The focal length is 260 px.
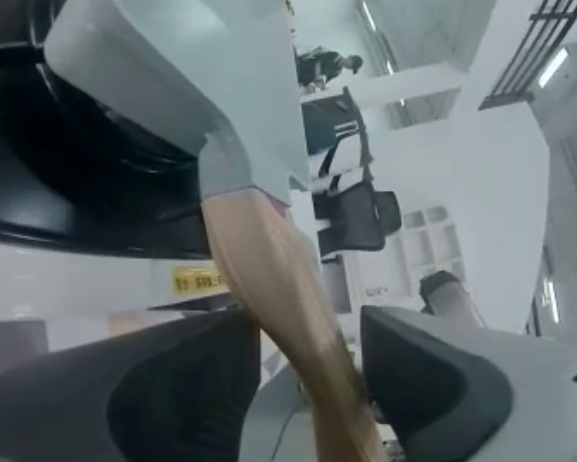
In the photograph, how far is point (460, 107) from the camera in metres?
2.701

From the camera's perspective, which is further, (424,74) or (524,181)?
(524,181)

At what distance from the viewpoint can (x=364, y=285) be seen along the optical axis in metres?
3.009

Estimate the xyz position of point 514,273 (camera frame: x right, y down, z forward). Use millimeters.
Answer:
(2705, 645, 2561)

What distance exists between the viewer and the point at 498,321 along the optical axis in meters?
2.572

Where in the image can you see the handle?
[290,302]

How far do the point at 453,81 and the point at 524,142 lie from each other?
1581 mm

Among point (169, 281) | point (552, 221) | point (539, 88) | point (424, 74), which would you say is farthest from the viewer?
point (552, 221)

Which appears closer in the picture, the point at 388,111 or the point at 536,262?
the point at 536,262

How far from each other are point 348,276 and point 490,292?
172.5cm

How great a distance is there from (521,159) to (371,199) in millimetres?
2728

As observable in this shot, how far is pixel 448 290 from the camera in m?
0.145

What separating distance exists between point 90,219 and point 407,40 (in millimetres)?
5481

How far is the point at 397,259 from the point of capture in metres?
2.925

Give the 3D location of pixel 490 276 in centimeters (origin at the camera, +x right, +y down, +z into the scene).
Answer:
(235.9, 64.6, 262.6)

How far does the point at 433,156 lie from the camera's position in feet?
9.638

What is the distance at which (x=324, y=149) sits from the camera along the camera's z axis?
79.09 inches

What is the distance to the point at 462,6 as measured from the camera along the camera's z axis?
183.1 cm
